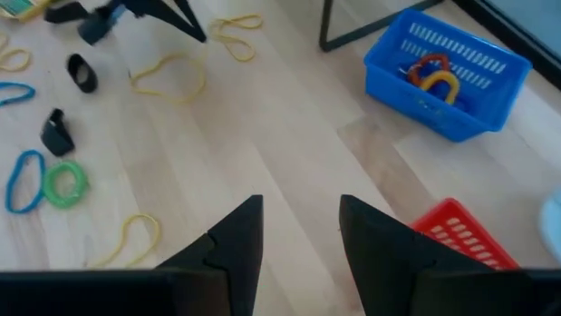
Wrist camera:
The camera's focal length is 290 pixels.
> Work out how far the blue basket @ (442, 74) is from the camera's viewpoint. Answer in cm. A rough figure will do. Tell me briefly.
Around 34 centimeters.
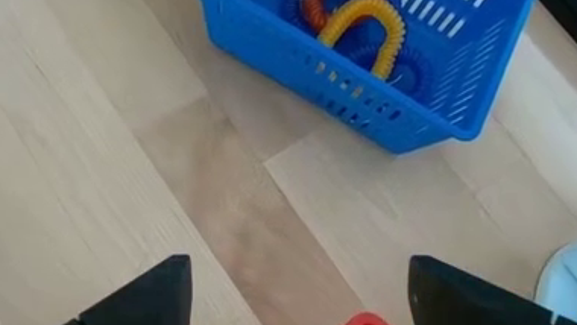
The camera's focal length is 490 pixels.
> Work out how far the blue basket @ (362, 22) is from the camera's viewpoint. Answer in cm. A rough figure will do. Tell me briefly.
Around 28 centimeters.
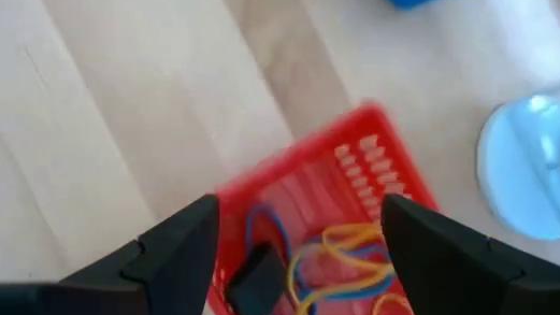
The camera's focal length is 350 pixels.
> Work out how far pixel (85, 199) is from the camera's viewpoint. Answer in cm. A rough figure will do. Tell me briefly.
Around 18 centimeters.
